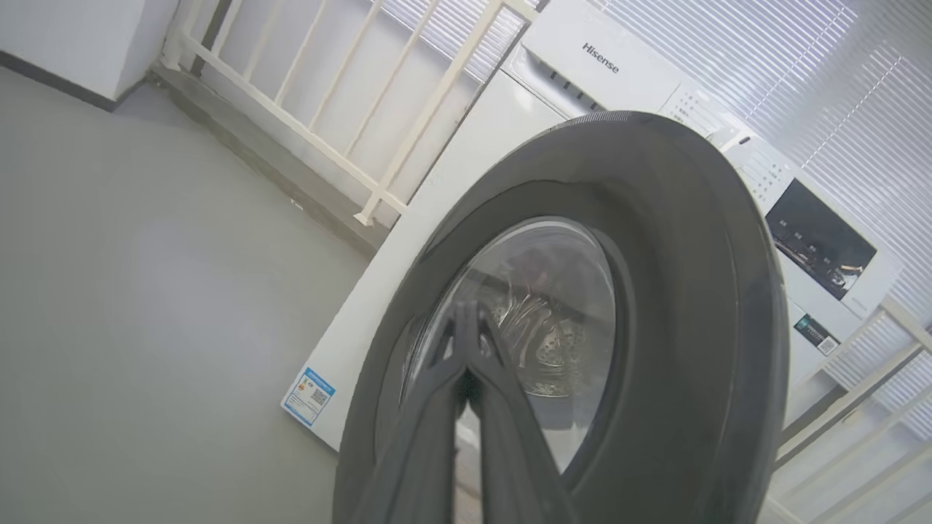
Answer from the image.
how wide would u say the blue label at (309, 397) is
Something like 2.8 inches.

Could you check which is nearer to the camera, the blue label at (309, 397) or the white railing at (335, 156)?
The blue label, by the look of it.

